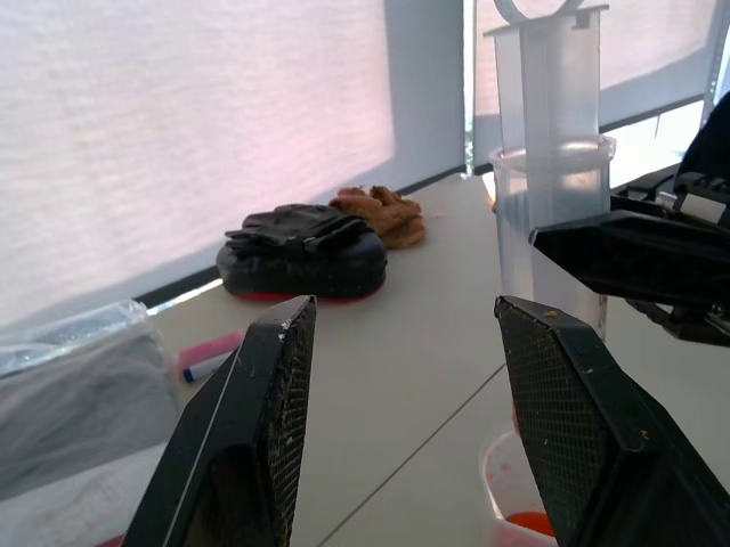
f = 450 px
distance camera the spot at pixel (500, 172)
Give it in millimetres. 166 millimetres
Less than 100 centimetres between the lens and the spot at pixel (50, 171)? yep
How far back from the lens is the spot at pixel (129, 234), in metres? 0.707 metres
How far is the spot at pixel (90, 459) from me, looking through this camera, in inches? 11.9 inches
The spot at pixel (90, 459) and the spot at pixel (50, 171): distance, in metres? 0.480 metres
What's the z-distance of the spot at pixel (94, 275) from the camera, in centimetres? 68.8 centimetres
